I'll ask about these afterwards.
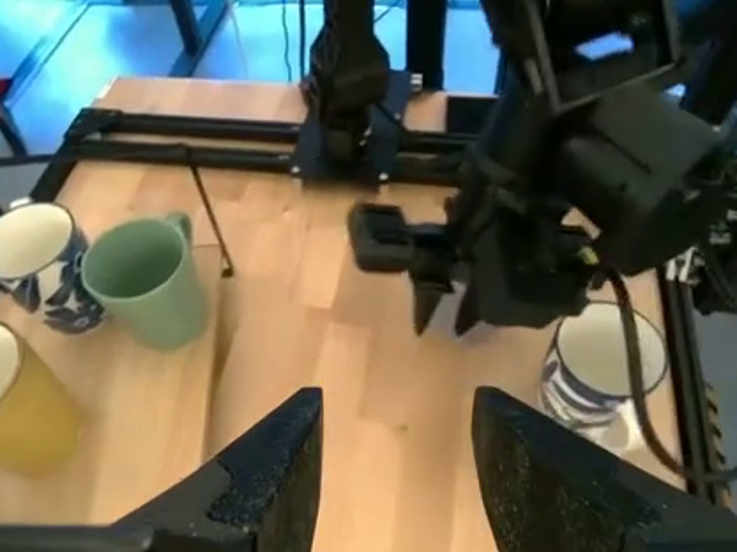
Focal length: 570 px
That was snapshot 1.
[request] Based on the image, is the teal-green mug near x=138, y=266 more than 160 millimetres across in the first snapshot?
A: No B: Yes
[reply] A
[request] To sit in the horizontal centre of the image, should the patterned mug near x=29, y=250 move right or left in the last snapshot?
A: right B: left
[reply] A
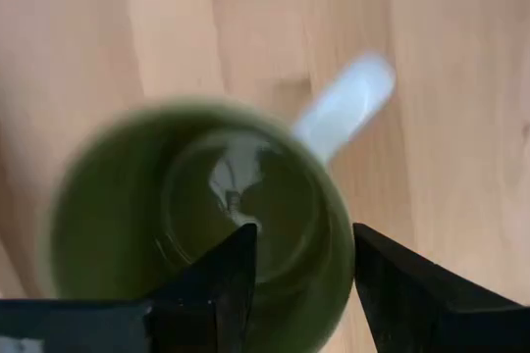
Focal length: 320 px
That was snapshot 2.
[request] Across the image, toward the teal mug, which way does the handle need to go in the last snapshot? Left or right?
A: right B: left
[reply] B
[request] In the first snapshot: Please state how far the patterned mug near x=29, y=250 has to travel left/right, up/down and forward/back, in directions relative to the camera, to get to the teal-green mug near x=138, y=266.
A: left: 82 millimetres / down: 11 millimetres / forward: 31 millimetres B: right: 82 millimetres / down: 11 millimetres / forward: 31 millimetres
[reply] B
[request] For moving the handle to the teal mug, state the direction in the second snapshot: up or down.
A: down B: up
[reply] A
